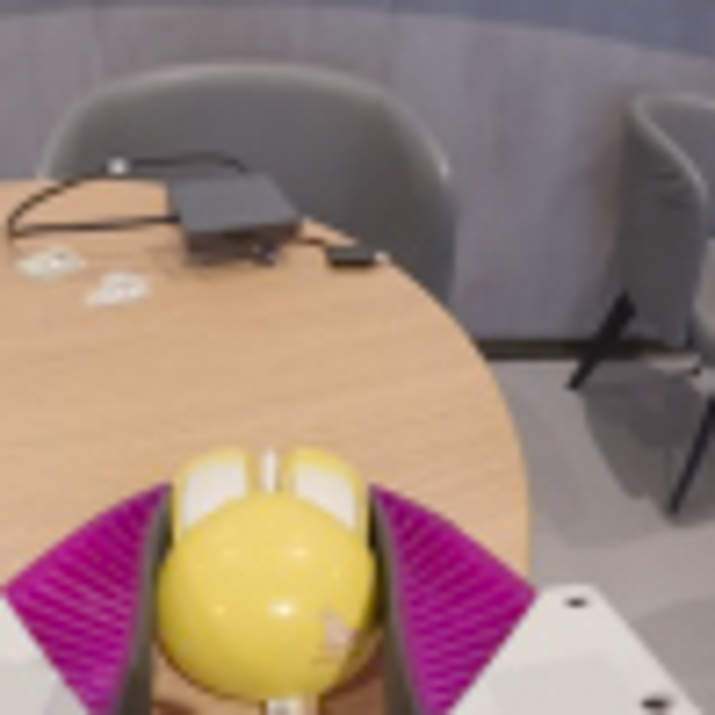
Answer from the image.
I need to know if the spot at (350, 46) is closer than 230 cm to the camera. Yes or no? Yes
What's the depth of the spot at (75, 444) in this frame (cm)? 23.1 cm
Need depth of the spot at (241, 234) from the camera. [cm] 35.4 cm
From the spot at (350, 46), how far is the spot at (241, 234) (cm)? 104.4 cm
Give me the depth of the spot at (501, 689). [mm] 84 mm
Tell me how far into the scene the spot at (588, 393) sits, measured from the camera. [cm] 169.2 cm
